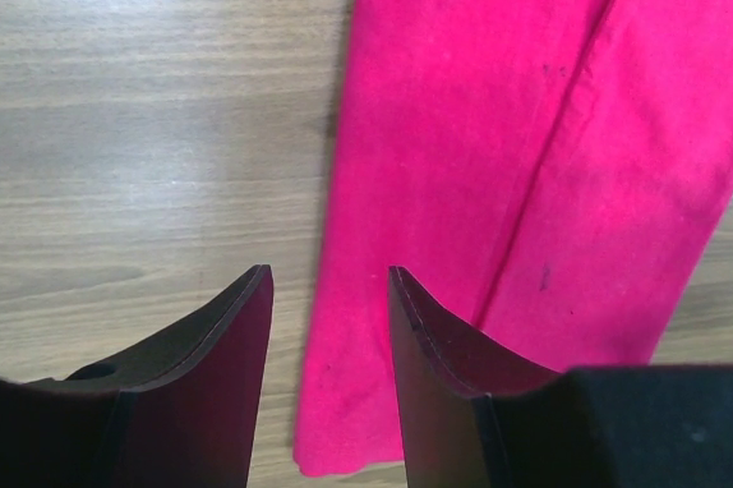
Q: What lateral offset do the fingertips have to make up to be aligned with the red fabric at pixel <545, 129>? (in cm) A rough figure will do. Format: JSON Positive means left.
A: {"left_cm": -10}
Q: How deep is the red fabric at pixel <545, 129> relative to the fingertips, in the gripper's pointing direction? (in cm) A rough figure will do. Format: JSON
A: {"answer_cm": 11}
